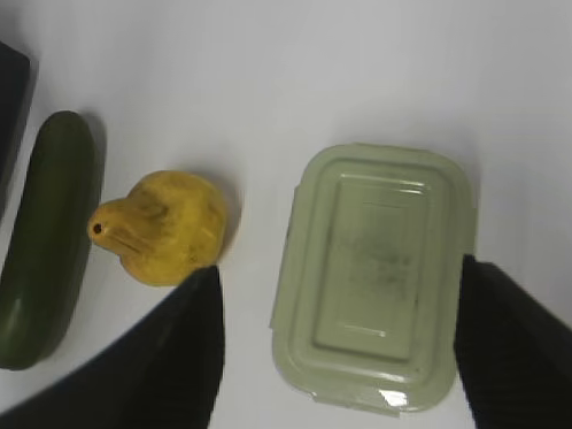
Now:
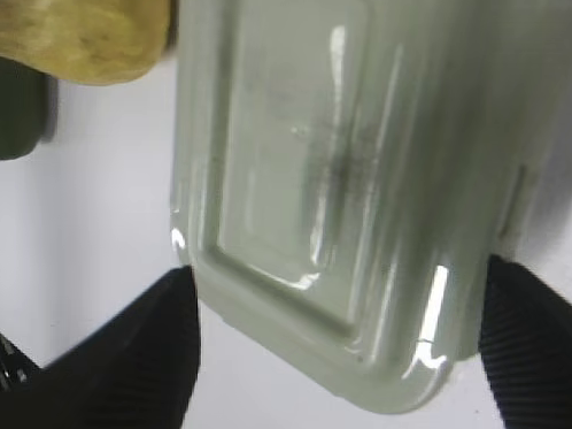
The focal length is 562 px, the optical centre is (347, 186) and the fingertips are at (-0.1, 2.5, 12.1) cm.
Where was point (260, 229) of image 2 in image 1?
[348, 321]
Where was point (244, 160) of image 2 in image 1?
[338, 286]
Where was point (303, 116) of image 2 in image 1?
[374, 257]
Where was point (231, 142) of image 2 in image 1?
[329, 277]
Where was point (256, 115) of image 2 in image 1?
[346, 261]
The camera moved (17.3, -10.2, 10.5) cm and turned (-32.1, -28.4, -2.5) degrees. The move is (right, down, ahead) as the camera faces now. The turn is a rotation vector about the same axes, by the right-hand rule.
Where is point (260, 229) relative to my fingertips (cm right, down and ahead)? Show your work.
Match in image 1: (348, 321)
Lens distortion: small
With the camera's turn undone = (348, 321) rotated by (32.1, 28.4, 2.5) degrees = (666, -7)
Disparity in x = 666 - 260 = 406 px
Pixels from centre = 666 - 347 = 319 px
Depth = (focal length · move right - pixels from centre · move ahead) / disparity = (562 · 17.3 - 319 · 10.5) / 406 = (9722.6 - 3349.5) / 406 = 6373.1 / 406 = 15.7 cm
Right of the camera = (x - centre x) · depth / focal length = (260 - 347) · 15.7 / 562 = -2.4 cm
Down from the camera = (y - centre y) · depth / focal length = (229 - 186) · 15.7 / 562 = 1.2 cm
From the fingertips = (right, down, depth) - fingertips = (-2.4, 1.2, 15.7) - (-0.1, 2.5, 12.1) = (-2.3, -1.3, 3.6) cm
Between the fingers? no
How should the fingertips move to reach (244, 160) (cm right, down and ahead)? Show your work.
Match in image 1: (338, 286)
Lens distortion: small
With the camera's turn undone = (338, 286) rotated by (32.1, 28.4, 2.5) degrees = (661, -51)
Disparity in x = 661 - 244 = 417 px
Pixels from centre = 661 - 347 = 314 px
Depth = (focal length · move right - pixels from centre · move ahead) / disparity = (562 · 17.3 - 314 · 10.5) / 417 = (9722.6 - 3297) / 417 = 6425.6 / 417 = 15.4 cm
Right of the camera = (x - centre x) · depth / focal length = (244 - 347) · 15.4 / 562 = -2.8 cm
Down from the camera = (y - centre y) · depth / focal length = (160 - 186) · 15.4 / 562 = -0.7 cm
From the fingertips = (right, down, depth) - fingertips = (-2.8, -0.7, 15.4) - (-0.1, 2.5, 12.1) = (-2.7, -3.2, 3.3) cm
Between the fingers? no
